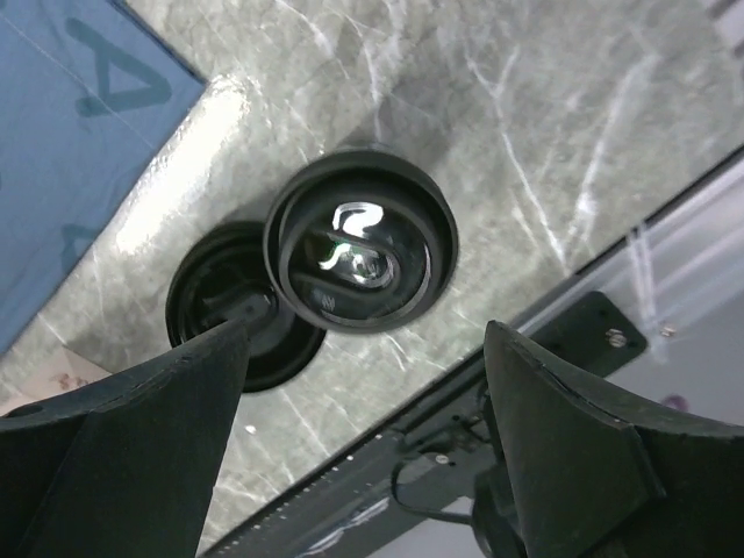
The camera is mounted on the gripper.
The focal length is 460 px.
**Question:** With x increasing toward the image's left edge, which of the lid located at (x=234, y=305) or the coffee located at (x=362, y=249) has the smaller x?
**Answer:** The coffee.

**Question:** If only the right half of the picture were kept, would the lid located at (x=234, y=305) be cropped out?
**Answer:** Yes.

